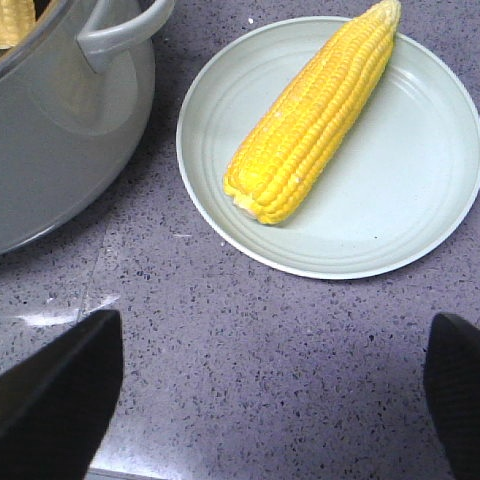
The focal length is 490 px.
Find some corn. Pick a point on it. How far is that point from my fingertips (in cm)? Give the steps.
Where the fingertips would meet: at (281, 347), depth ≈ 12.0 cm
Corn: at (276, 165), depth ≈ 28.7 cm
Forward = object depth - fingertip depth = 28.7 - 12.0 = 16.7 cm
Right of the fingertips ≈ -0.3 cm
Down from the fingertips ≈ -6.4 cm
Total distance = √(forward² + right² + down²) = √(16.7² + (-0.3)² + (-6.4)²) = 17.9 cm
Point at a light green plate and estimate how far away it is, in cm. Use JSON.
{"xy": [398, 187], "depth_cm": 32.6}
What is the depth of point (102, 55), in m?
0.236
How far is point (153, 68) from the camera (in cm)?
31.6
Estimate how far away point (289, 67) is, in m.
0.362
